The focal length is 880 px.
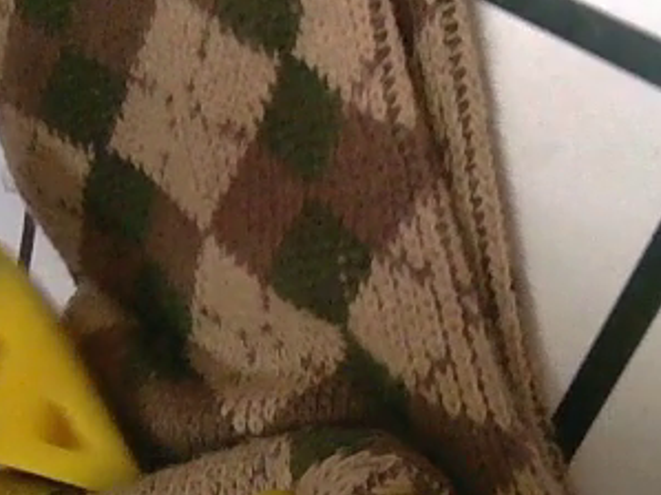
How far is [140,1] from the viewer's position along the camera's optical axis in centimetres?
11.0

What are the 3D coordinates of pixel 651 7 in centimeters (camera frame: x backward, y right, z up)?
(-7.8, 2.9, 2.1)

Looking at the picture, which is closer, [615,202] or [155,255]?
[615,202]

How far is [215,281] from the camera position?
0.111 m

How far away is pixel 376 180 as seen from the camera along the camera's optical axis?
9.1 centimetres

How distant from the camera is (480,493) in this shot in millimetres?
92

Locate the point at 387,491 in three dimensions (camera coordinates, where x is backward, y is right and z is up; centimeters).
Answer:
(-8.6, 0.6, -2.4)

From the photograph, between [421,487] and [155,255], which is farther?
[155,255]

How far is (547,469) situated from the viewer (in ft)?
0.295

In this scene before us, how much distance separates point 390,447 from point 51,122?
7.1 centimetres

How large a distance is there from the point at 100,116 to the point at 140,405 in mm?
40

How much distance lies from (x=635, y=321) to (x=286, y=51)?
46 millimetres

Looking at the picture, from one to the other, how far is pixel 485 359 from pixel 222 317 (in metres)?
0.037

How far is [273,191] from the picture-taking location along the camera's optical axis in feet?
0.331

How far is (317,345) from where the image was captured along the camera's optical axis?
10.1cm

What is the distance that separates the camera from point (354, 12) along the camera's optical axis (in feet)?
0.291

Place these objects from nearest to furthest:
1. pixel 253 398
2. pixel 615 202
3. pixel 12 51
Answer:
pixel 615 202, pixel 253 398, pixel 12 51

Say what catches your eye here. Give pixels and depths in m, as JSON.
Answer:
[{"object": "argyle sock", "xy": [197, 76], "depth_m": 0.106}]
